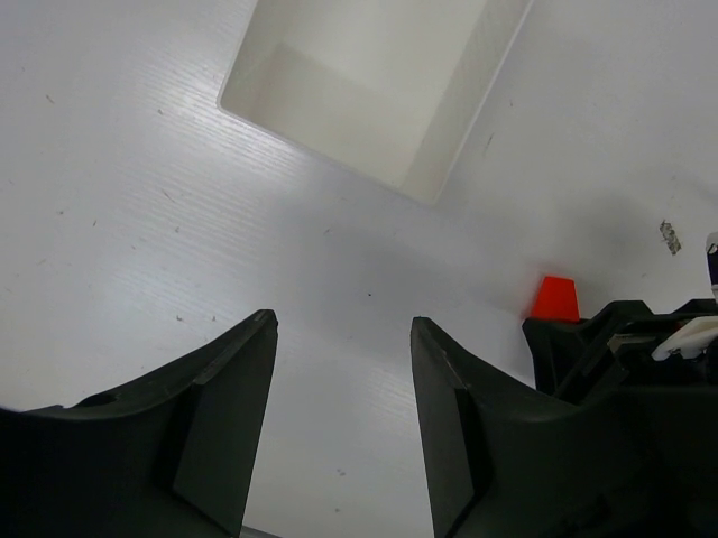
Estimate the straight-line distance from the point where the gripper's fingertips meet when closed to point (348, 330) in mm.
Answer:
203

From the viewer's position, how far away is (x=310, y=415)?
1.200 feet

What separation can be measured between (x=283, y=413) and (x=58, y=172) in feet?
0.798

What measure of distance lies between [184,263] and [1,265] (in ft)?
0.421

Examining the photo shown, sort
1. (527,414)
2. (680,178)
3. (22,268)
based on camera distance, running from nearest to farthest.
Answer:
(527,414)
(22,268)
(680,178)

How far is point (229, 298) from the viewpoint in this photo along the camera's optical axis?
335mm

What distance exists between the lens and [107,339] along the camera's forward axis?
334 mm

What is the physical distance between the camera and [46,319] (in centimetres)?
32.6

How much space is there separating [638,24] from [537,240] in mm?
167

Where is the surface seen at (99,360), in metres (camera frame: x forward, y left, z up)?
(0.338, 0.201, -0.067)

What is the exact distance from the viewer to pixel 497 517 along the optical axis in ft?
0.209

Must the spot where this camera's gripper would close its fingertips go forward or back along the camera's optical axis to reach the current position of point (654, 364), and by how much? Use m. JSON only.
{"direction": "forward", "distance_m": 0.076}

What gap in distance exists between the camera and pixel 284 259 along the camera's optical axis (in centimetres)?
33.1

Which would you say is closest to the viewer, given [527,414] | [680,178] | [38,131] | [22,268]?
[527,414]

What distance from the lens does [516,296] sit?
35.6cm

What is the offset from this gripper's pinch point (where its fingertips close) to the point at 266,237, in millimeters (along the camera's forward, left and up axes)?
(176, 62, 43)

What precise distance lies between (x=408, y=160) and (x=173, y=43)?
17.7 cm

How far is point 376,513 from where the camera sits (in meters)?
0.397

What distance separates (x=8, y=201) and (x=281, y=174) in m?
0.189

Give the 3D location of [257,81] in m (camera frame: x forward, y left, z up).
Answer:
(0.298, 0.069, 0.130)

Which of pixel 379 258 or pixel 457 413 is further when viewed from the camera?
pixel 379 258

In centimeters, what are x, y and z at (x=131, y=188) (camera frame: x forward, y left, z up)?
(30.9, 16.0, 5.9)

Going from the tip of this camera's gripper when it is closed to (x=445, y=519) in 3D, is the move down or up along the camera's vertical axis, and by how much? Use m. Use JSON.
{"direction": "down", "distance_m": 0.034}

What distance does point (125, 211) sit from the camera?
1.023 ft

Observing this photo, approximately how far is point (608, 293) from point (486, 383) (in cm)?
33.1

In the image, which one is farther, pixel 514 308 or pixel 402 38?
pixel 514 308
